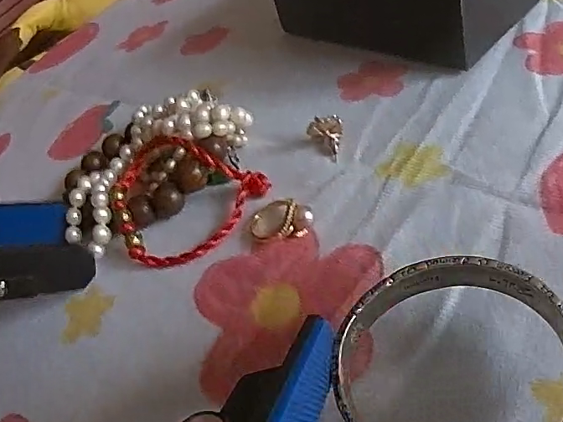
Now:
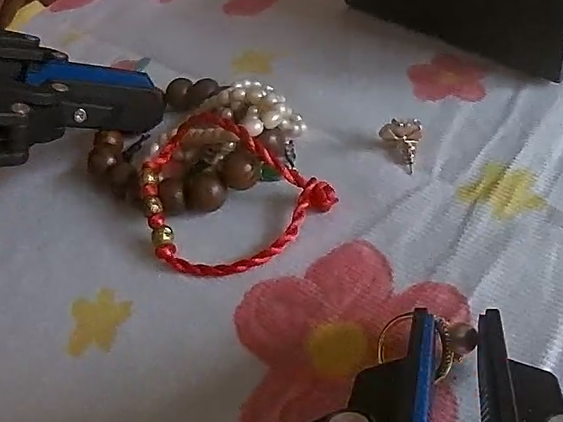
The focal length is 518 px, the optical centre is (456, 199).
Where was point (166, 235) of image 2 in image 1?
[136, 238]
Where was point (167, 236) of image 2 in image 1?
[137, 239]
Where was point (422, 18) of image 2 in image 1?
[347, 32]
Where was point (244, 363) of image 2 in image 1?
[202, 329]
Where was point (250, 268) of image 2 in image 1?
[206, 251]
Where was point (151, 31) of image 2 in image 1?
[119, 77]
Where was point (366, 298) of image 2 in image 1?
[298, 263]
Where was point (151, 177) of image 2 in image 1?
[120, 194]
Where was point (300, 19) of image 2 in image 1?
[246, 50]
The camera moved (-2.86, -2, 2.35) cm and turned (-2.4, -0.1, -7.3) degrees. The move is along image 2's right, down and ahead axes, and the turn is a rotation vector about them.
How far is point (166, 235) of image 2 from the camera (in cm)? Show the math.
In image 1: (136, 238)
Lens distortion: too large to triangulate
Depth by eye ≈ 14.7 cm
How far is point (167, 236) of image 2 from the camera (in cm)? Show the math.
In image 1: (137, 239)
Lens distortion: too large to triangulate
Depth by eye ≈ 14.8 cm
